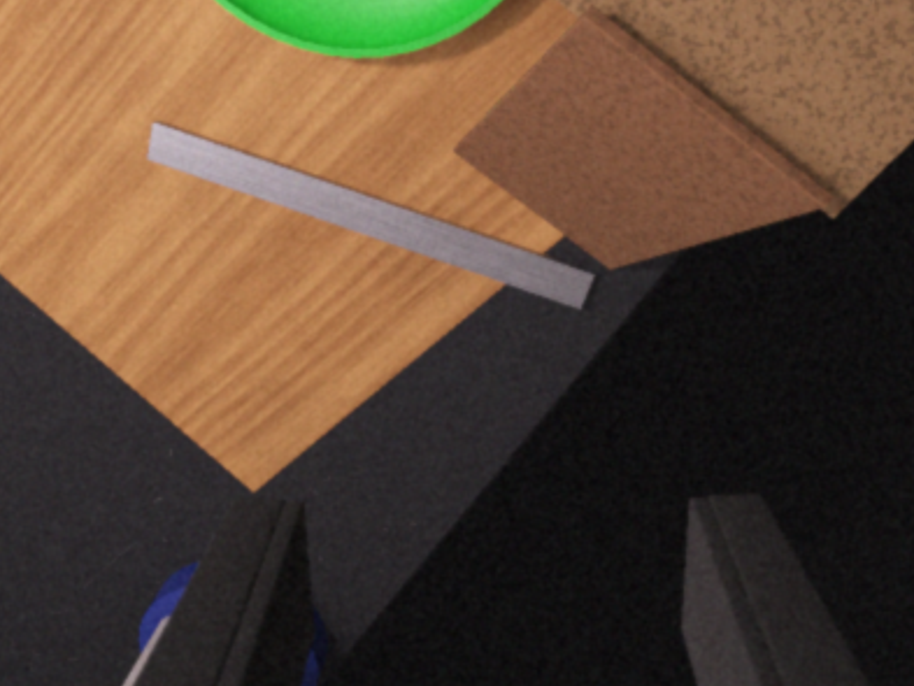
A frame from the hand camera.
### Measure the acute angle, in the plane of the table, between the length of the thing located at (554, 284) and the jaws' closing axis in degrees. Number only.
18

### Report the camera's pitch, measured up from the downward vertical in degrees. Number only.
31

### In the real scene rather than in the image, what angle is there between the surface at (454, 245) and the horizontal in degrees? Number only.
0

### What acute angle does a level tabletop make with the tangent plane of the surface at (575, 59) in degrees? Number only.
51

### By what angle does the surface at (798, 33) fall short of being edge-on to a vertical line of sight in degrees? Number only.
90

